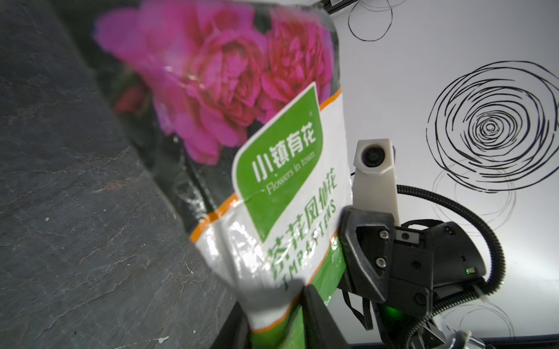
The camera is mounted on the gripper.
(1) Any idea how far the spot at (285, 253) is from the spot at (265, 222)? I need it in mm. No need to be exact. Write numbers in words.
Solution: Eighteen millimetres
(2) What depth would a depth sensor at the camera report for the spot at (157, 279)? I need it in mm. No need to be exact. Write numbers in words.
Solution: Two hundred sixty-one millimetres
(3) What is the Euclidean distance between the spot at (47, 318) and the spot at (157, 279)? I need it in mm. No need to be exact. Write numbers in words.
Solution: One hundred five millimetres
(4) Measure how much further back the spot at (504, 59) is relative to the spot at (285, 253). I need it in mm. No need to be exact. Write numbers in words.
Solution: Four hundred twenty-eight millimetres
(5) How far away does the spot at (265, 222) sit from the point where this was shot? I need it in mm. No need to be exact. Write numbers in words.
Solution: Sixty-six millimetres
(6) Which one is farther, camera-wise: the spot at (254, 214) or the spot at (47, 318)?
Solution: The spot at (47, 318)
